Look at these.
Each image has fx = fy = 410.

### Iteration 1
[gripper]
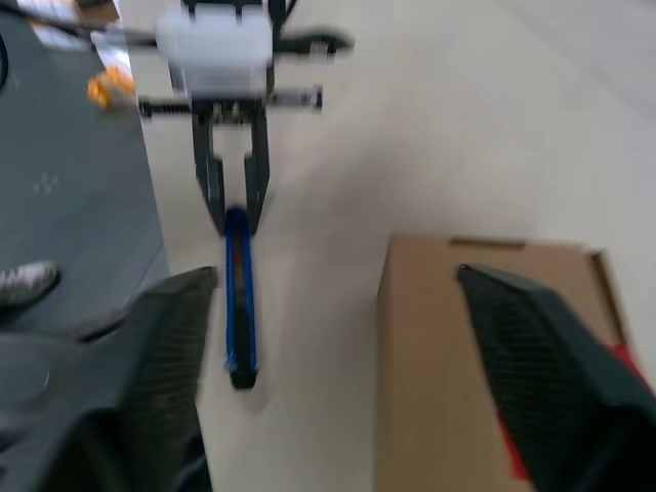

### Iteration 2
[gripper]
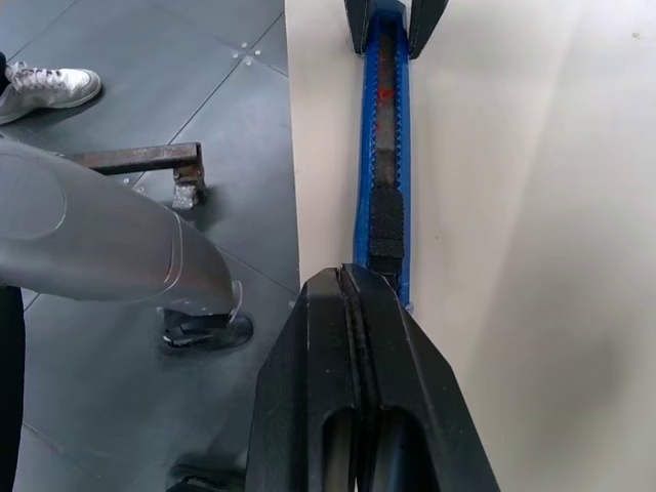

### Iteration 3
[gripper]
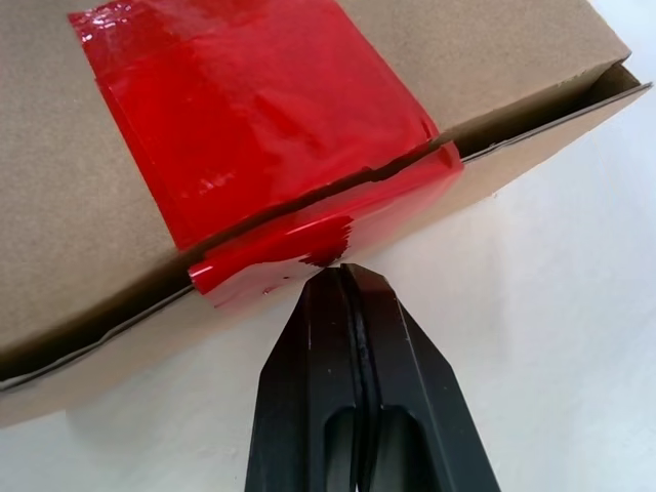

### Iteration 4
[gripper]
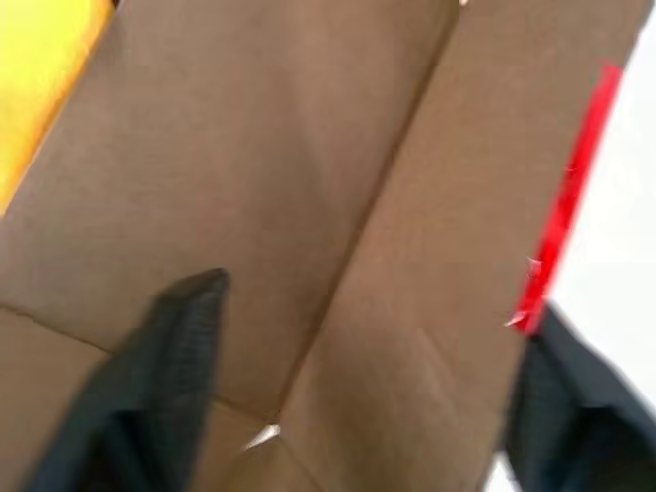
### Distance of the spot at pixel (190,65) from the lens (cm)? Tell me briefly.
Roughly 12.8 cm.

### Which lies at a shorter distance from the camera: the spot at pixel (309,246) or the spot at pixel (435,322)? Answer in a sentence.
That would be the spot at pixel (435,322).

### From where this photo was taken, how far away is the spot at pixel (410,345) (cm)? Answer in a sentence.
The depth is 7.7 cm.

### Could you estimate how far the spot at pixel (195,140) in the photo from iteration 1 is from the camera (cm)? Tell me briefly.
Approximately 23.8 cm.

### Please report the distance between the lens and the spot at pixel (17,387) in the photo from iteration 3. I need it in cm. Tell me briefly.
Close to 6.5 cm.

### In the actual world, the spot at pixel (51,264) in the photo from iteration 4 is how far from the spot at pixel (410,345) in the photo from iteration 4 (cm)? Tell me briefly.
Estimated: 10.9 cm.

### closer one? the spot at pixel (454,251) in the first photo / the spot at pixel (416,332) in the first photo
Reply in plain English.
Looks like the spot at pixel (416,332) in the first photo.

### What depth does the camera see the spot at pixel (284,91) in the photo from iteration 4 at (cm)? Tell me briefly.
Roughly 13.4 cm.

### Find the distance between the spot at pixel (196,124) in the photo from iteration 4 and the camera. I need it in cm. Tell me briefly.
12.9 cm or so.

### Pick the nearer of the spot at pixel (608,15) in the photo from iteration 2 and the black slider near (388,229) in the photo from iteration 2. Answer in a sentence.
The closer one is the black slider near (388,229) in the photo from iteration 2.

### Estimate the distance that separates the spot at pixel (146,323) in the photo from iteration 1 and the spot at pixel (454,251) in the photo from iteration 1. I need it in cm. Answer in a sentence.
That's roughly 14.5 cm.

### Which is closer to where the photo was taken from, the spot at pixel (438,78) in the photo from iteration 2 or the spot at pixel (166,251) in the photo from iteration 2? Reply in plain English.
The spot at pixel (438,78) in the photo from iteration 2, by the look of it.

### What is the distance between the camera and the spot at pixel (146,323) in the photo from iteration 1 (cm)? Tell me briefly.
About 6.6 cm.

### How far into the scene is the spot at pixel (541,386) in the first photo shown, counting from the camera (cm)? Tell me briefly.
6.7 cm or so.

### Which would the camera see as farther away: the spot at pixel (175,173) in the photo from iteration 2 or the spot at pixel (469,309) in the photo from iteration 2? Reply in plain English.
The spot at pixel (175,173) in the photo from iteration 2, by depth.

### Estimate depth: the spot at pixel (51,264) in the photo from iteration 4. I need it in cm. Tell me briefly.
Close to 12.3 cm.

